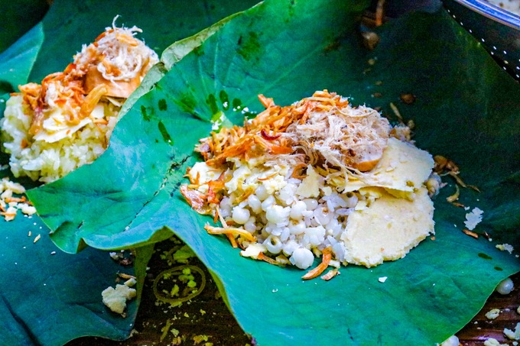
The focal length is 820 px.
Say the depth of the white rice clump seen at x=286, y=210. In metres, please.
roughly 0.438 metres
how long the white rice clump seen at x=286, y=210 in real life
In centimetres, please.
roughly 9.0 centimetres
